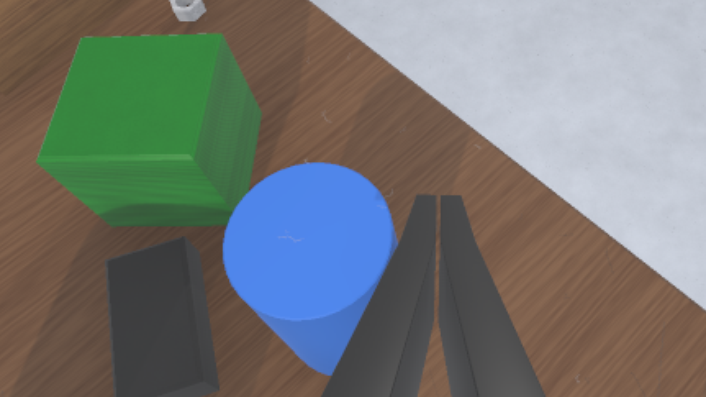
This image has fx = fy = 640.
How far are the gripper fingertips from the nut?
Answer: About 217 mm
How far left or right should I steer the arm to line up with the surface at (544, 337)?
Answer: 35 mm right
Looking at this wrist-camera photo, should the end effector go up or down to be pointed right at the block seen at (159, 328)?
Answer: Down
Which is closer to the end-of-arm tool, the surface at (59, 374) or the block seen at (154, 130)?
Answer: The block seen at (154, 130)
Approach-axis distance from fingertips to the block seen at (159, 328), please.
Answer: About 50 mm
